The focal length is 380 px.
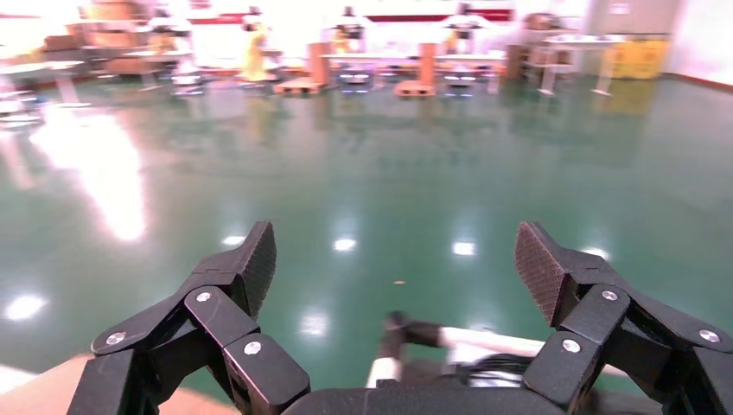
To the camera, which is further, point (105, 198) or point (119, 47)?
point (119, 47)

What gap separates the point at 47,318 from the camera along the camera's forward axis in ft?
5.637

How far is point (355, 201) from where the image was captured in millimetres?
2751

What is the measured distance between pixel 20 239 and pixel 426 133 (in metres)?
3.496

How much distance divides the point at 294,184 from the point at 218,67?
4130 mm

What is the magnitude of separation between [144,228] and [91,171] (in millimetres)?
1309

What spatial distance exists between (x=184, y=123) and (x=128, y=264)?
2.917 metres

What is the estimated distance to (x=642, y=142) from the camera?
387.5 centimetres

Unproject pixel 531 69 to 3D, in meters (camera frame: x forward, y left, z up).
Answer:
(6.221, -2.691, 2.357)

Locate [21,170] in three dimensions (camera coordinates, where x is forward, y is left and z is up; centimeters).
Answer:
(321.5, 299.4, 35.2)

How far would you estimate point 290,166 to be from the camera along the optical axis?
3322mm

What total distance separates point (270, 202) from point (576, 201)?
87.45 inches

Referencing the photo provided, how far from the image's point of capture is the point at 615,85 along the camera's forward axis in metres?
6.417

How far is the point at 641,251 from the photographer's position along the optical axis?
7.145 feet

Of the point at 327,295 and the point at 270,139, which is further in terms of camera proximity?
the point at 270,139

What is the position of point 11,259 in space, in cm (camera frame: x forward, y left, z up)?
(210.4, 201.2, -27.2)

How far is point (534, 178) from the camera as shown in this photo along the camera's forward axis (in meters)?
3.084

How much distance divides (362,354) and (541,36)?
20.514 ft

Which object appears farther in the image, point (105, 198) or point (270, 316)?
point (105, 198)

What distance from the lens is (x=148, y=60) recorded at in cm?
587.3

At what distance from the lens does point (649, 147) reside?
3734 millimetres

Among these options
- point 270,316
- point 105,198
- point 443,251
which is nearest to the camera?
point 270,316

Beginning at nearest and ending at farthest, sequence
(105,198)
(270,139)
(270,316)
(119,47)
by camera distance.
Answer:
(270,316) → (105,198) → (270,139) → (119,47)
